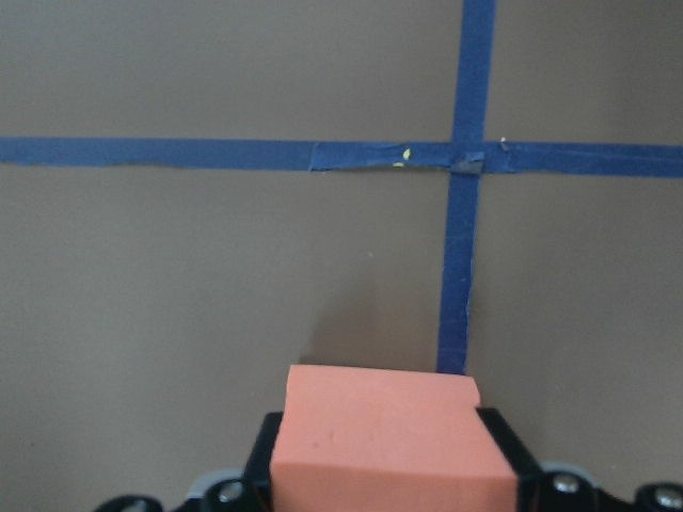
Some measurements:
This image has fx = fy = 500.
What depth does the camera see the point at (220, 176) at?

0.170 m.

Please determine how far apart the point at (60, 191) and the point at (220, 176) are.

0.059 m.

Give me the depth of the point at (245, 212).

0.171 m.

From the camera, how far is the point at (161, 235)?

0.175 m.

Please determine whether the point at (60, 191) is closer to the camera than the point at (465, 409). Answer yes or no.

No.

